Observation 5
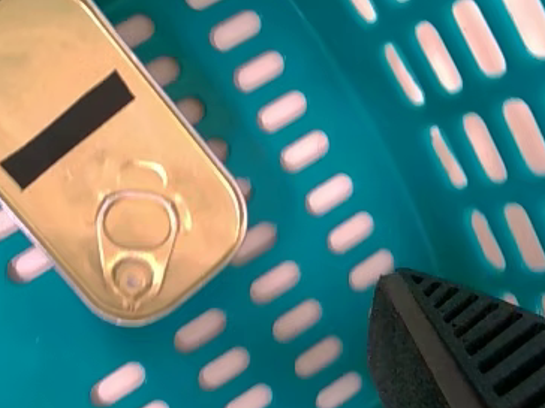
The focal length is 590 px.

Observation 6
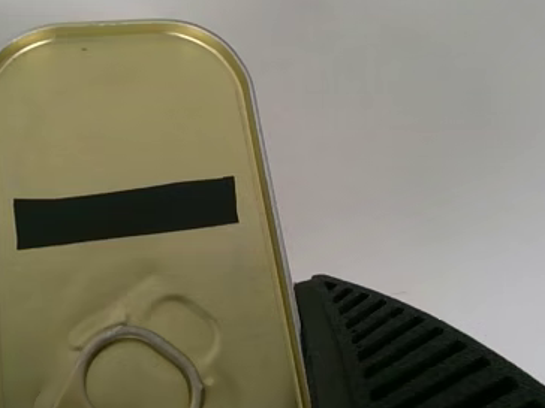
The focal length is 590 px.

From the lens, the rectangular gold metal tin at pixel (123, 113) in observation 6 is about 10.9 centimetres away.
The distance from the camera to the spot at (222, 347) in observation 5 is 22.5 centimetres.
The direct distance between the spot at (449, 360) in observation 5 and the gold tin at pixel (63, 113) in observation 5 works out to 12.2 centimetres.
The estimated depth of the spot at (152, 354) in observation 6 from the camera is 10.0 centimetres.
